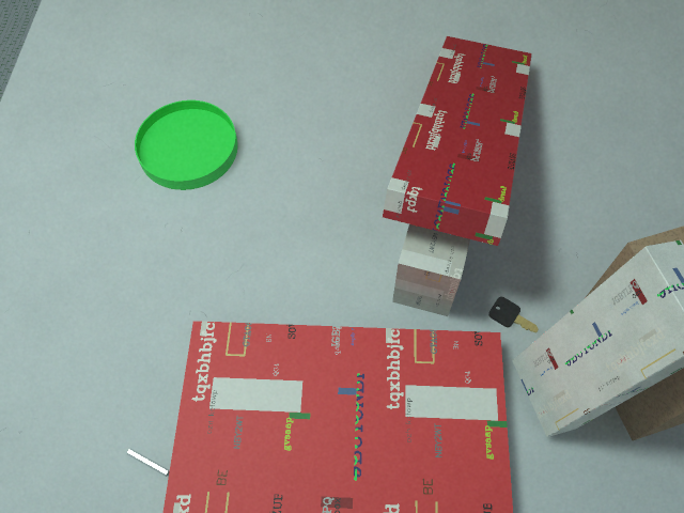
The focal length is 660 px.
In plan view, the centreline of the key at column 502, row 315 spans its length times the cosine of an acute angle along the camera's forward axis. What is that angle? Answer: 54°
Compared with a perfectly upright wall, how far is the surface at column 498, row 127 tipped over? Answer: 70°
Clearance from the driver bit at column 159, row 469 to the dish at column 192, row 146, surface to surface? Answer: 22.3 cm
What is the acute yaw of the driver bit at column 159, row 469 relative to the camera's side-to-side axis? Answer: 27°
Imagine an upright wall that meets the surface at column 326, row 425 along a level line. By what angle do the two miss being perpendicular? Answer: 0°
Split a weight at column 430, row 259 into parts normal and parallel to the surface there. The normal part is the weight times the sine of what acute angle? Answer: 90°
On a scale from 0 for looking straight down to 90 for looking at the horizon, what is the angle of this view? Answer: 28°
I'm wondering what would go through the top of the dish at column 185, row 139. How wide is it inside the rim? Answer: 8.7 cm
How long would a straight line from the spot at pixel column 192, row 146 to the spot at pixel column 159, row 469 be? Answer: 28.2 cm
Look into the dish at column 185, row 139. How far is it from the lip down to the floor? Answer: 1.1 cm
